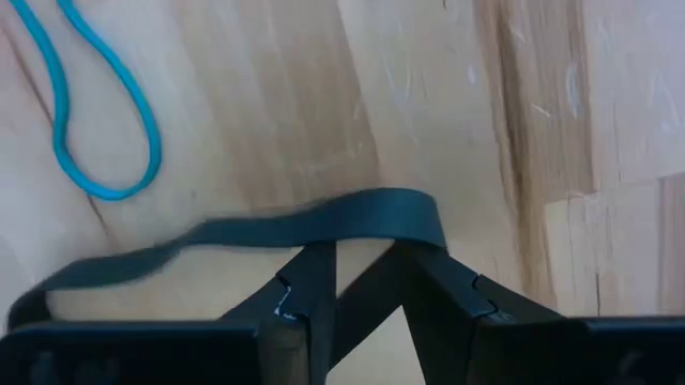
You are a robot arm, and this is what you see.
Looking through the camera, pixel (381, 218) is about 9.7 cm away.
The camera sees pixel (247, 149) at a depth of 10.3 cm.
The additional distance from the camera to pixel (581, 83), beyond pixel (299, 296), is 2.4 cm.
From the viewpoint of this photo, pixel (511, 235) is 10.3 cm away.
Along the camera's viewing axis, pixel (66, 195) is 11.3 cm out.
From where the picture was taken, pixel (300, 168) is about 10.3 cm away.
